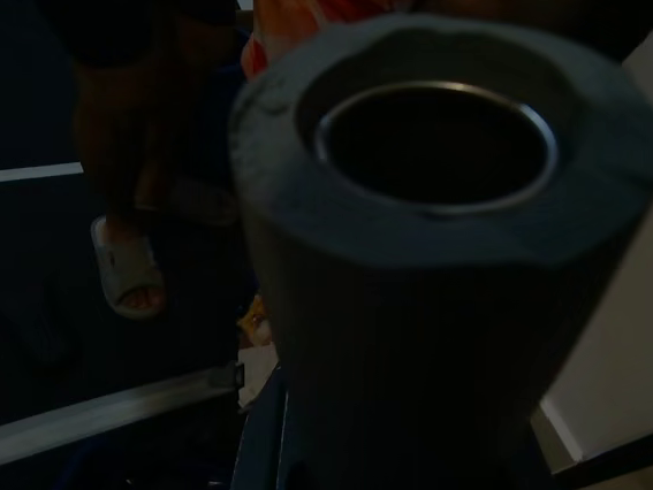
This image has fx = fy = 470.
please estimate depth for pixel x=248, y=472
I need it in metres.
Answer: 0.066 m.
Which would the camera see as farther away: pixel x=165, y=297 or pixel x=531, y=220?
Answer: Pixel x=165, y=297.
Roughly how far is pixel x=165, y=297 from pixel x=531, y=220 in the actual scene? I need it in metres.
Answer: 0.882 m.
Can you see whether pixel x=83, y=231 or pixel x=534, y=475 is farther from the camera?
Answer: Pixel x=83, y=231.
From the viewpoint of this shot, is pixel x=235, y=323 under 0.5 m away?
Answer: No.
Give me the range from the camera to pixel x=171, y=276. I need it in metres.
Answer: 0.887 m.
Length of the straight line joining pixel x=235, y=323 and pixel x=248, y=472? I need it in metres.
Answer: 0.804 m.
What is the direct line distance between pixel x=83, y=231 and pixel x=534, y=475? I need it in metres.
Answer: 1.002 m.
